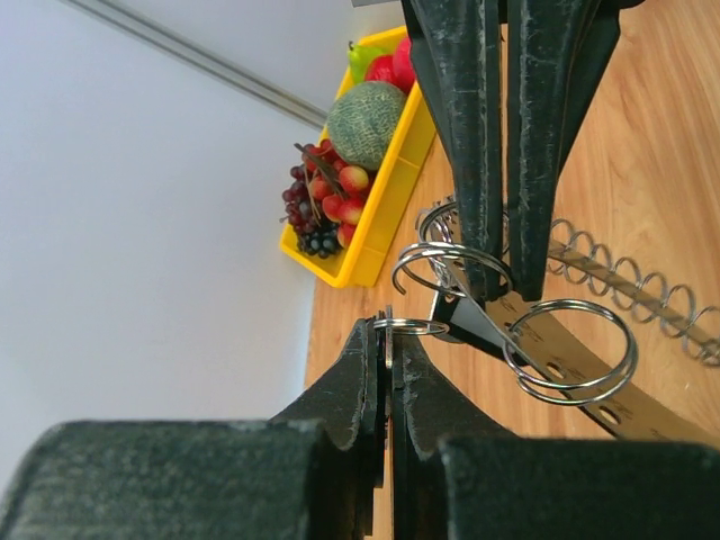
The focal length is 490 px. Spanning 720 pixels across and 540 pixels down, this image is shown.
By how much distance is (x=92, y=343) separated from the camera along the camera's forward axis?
0.643 metres

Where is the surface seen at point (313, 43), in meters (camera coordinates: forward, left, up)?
(0.810, 0.076, 0.374)

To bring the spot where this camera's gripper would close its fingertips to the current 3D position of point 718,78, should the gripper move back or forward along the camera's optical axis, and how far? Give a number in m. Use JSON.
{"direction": "forward", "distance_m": 0.205}

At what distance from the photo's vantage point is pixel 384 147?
2.050 ft

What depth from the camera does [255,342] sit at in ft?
2.518

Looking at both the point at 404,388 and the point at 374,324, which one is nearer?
the point at 404,388

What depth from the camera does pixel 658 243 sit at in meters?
0.358

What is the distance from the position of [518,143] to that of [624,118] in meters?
0.409

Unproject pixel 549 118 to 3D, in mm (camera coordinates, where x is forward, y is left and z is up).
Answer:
(78, -31, 25)

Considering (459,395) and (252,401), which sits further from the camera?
(252,401)

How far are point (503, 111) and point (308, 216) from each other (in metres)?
0.657

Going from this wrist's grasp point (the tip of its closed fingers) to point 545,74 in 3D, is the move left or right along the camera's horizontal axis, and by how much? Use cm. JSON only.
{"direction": "right", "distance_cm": 2.1}

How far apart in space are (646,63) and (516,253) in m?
0.433

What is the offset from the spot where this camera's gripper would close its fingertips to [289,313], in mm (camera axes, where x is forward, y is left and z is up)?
(665, 123, -53)

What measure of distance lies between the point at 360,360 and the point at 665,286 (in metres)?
0.322

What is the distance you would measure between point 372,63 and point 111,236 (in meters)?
0.442

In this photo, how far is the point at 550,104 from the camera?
3.02 inches

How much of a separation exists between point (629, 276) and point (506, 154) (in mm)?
346

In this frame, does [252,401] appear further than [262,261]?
No

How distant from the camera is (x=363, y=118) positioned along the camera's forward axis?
614 mm

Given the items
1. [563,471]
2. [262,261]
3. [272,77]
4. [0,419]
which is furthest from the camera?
[272,77]

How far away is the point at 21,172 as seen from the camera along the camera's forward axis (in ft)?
2.142

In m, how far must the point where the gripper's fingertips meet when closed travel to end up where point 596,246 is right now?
0.303

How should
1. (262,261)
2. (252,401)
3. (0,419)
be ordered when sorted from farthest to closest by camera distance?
(262,261) → (252,401) → (0,419)

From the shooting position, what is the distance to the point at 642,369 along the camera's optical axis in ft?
1.121

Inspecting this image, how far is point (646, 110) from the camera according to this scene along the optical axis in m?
0.398

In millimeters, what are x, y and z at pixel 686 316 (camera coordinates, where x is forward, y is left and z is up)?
(325, -230, -33)
